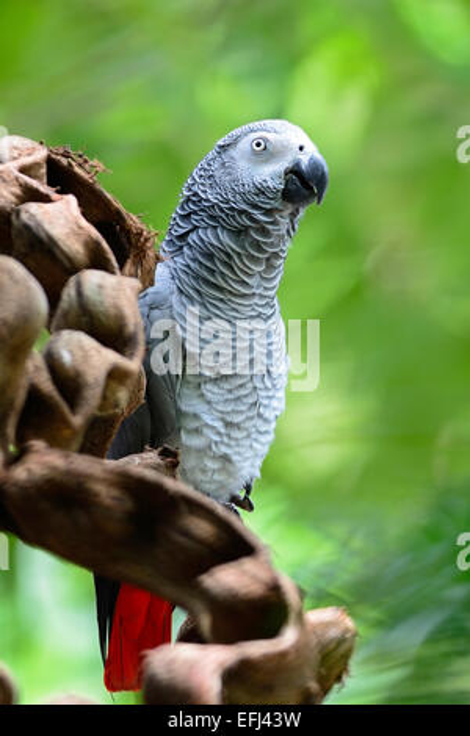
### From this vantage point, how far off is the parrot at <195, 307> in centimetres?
~72.1 cm.

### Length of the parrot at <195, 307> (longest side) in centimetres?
~31.0 cm.

